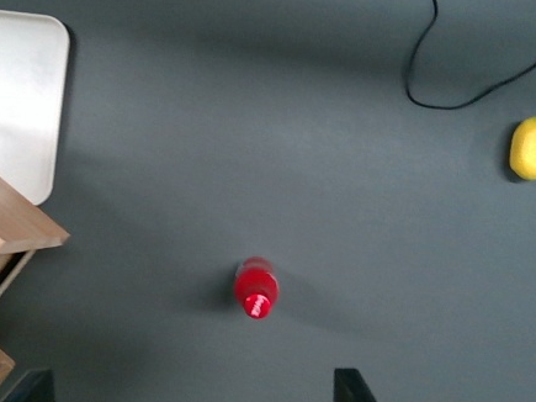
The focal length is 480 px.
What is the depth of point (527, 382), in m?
0.662
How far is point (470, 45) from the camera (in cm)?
64.1
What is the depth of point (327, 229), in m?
0.663
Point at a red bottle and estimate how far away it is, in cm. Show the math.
Pixel: (255, 281)
Edge pixels: (236, 294), (276, 281)
Size in pixels = √((276 - 236)² + (294 - 281)²) = 42 px
Physical size ≈ 5.0 cm
Distance = focal length × physical size / size in pixels = 480 × 5.0 / 42 = 57.1 cm
